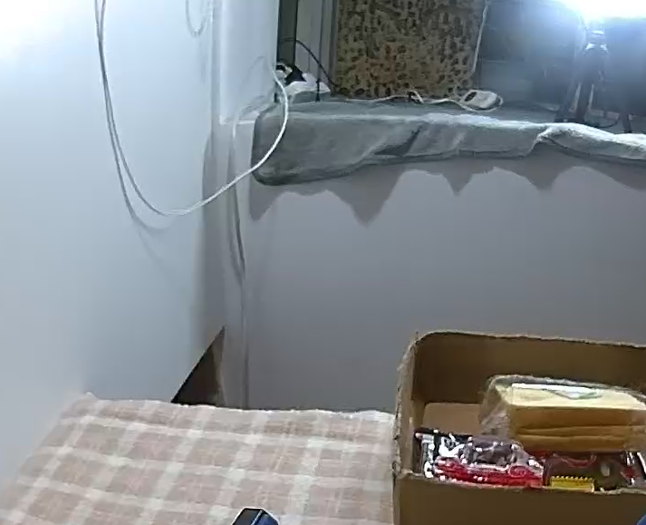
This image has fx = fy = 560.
range to point (120,82) (centimeters): 53.1
nearer the camera, point (348,498) or point (130,106): point (348,498)
point (19,173) vs point (180,339) farther: point (180,339)
Euclidean distance point (120,82) to point (130,106) (centimeters): 3.3
distance to point (533,23) minus distance to point (62,24) (centimeters): 85.5
dist point (19,173) to point (62,24) (centimeters): 13.3
